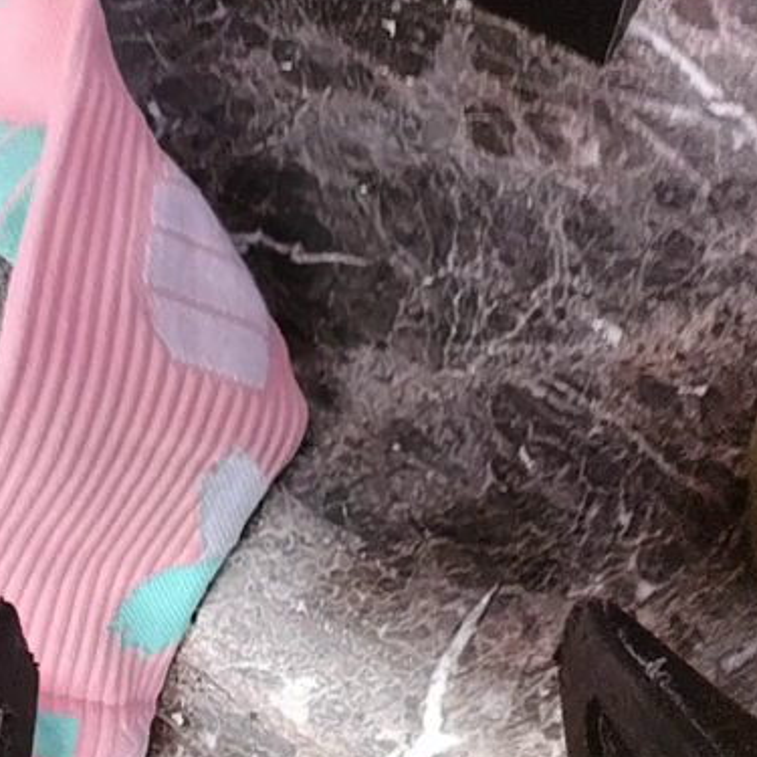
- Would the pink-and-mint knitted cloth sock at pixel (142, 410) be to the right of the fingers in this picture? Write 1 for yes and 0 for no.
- 0
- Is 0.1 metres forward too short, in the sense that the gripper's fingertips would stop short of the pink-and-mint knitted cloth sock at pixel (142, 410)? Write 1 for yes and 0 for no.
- 0
